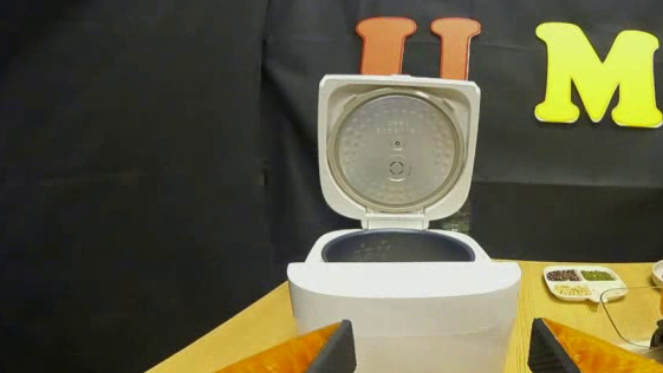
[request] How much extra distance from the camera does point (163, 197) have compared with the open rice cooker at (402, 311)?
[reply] approximately 485 mm
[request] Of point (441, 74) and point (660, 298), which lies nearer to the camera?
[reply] point (660, 298)
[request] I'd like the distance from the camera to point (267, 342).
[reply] approximately 483 mm
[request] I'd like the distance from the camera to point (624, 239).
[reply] approximately 711 mm
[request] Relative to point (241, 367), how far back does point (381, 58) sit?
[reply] approximately 773 mm
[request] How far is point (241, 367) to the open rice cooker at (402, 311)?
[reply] approximately 221 mm
